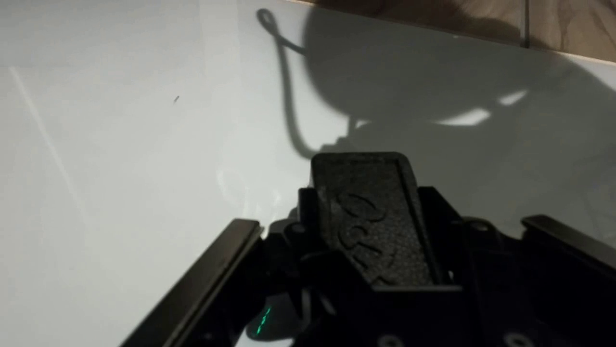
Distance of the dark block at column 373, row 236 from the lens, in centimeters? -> 13.9 cm
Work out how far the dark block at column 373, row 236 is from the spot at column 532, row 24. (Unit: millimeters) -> 472 mm
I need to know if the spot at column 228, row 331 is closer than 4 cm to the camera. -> nope
